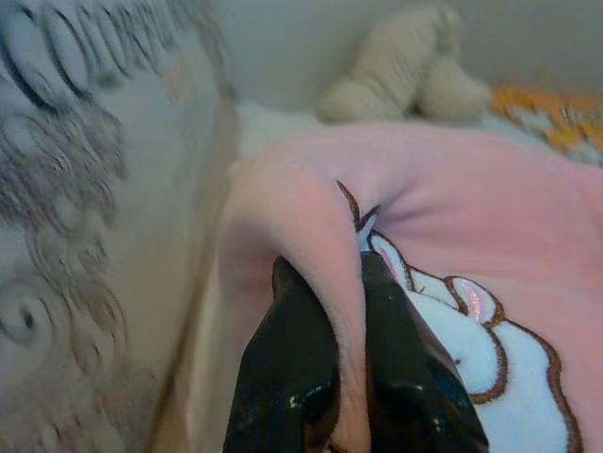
How far does the camera sit from pixel (251, 366)? Answer in cm. Number only.
Answer:
5.9
Tell me the distance from the camera to pixel (76, 372). Answer in cm. Number only.
Answer:
20.8
Depth reading at pixel (463, 395)? Answer in cm. Number only.
Answer:
5.7
depth of pixel (236, 116)
Answer in cm. Number only.
Answer:
95.0
I want to know how far pixel (448, 191) is from the camera. Answer in cm. Number only.
Answer:
12.7
